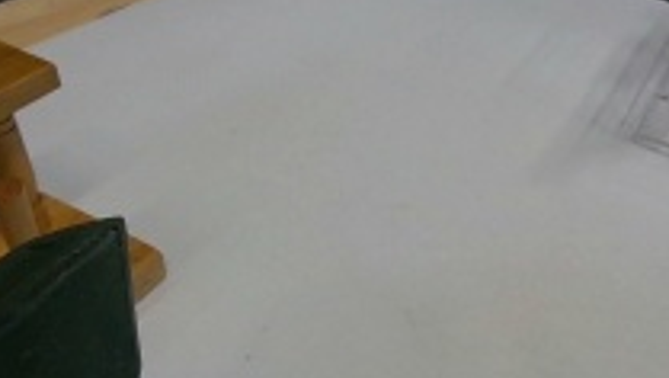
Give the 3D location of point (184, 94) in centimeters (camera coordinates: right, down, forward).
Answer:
(-8.0, -5.1, 39.1)

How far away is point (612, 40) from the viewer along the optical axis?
0.463 m

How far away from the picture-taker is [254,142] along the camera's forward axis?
0.358 m

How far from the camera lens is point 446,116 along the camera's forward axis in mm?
384

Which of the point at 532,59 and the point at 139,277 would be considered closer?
the point at 139,277

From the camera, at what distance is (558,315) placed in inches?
10.76

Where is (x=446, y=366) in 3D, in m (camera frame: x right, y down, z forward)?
(0.042, 0.066, 0.253)

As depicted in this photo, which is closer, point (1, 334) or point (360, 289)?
point (1, 334)

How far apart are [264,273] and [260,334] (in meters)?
0.032

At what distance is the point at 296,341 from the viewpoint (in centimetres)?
26.2

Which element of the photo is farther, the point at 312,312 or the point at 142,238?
the point at 142,238

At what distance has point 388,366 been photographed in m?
0.253

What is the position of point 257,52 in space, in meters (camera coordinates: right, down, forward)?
(-0.045, -0.081, 0.429)

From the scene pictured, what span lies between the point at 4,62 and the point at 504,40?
0.312m

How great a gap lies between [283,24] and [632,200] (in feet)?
0.809

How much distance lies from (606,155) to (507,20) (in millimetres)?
155

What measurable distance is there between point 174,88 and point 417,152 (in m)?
0.141

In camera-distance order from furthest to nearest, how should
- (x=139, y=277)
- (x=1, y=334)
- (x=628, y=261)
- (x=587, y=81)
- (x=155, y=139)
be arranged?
(x=587, y=81) > (x=155, y=139) > (x=628, y=261) > (x=139, y=277) > (x=1, y=334)

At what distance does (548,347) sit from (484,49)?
0.781ft

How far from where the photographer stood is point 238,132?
36.4 centimetres

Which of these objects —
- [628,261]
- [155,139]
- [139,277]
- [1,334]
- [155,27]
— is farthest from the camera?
[155,27]

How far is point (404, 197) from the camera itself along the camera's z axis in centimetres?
32.9

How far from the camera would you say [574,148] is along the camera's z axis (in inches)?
14.37
